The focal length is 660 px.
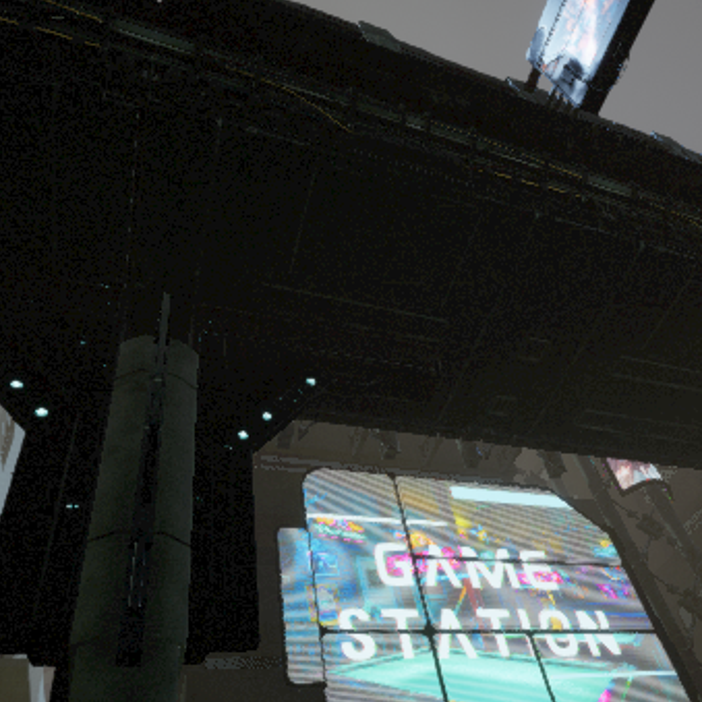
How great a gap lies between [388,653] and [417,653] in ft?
2.17

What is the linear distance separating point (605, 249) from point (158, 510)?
7296 millimetres

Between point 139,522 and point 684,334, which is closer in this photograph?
point 139,522

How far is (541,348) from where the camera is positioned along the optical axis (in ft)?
34.8

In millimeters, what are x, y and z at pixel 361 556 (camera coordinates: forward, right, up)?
(15113, 270, -4843)

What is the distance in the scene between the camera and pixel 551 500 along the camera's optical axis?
18661 mm

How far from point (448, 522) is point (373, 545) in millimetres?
2390

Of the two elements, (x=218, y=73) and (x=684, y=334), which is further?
(x=684, y=334)

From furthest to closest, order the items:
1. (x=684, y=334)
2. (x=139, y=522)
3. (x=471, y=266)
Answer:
(x=684, y=334), (x=471, y=266), (x=139, y=522)

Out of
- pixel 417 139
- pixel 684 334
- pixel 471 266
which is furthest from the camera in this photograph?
pixel 684 334

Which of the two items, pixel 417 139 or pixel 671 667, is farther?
pixel 671 667

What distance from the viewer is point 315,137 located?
8.45 metres

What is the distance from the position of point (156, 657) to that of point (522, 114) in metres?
7.93

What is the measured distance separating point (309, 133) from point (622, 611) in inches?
552

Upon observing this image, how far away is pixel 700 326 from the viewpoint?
1073 centimetres

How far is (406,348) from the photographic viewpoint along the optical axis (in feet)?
32.7

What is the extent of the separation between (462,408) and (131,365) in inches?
234

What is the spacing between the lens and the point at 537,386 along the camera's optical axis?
11.1 m

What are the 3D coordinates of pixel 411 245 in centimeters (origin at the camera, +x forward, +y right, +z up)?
(926, 86, 137)

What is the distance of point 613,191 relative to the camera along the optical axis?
956 centimetres

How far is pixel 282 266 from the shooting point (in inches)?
364

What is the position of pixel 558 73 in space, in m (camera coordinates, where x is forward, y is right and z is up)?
(10.66, 3.25, 4.19)

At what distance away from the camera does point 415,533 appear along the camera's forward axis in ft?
53.0
